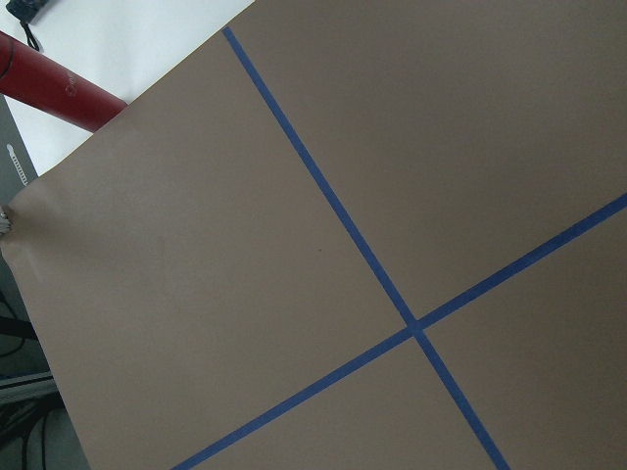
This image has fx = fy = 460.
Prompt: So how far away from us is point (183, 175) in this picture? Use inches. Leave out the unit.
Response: 20.5

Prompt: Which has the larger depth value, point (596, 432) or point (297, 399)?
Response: point (297, 399)

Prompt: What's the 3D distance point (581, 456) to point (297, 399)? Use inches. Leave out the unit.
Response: 9.9

